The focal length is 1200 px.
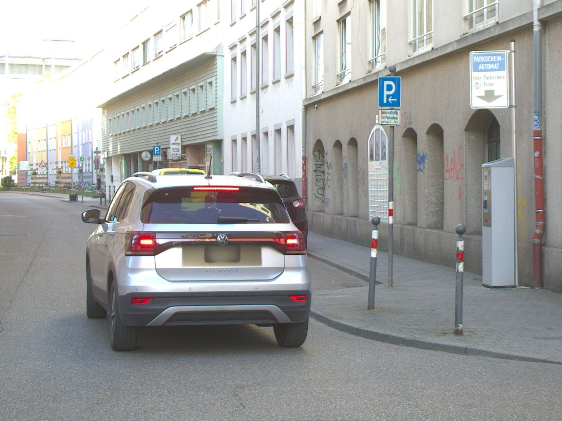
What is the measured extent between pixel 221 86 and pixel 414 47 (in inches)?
1096

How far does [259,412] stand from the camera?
7.61 meters

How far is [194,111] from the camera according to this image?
55.8 m

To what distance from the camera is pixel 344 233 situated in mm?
29314

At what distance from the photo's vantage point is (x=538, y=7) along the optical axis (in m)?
15.8

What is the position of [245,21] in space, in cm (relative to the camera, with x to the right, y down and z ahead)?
(-135, -712, 4552)

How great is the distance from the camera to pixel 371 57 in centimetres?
2593

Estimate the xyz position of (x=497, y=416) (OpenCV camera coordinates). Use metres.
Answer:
(1.35, 1.28, 7.48)

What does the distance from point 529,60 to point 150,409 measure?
9.93 meters

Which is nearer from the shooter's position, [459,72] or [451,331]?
[451,331]

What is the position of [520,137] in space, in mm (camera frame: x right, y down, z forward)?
(3299, -1003, 16543)

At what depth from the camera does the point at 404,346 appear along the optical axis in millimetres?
11030

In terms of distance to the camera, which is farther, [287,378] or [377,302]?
[377,302]

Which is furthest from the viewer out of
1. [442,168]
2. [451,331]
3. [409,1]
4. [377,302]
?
[409,1]

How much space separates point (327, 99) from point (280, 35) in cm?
768

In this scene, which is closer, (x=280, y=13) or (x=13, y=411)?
(x=13, y=411)

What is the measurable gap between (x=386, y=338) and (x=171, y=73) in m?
48.1

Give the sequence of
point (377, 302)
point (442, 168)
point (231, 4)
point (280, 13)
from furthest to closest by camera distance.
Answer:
point (231, 4) → point (280, 13) → point (442, 168) → point (377, 302)

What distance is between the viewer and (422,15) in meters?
22.0

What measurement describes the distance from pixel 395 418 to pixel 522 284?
332 inches

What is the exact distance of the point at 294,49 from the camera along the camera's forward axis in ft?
118

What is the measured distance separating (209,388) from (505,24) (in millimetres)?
8911

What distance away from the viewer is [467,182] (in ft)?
62.7
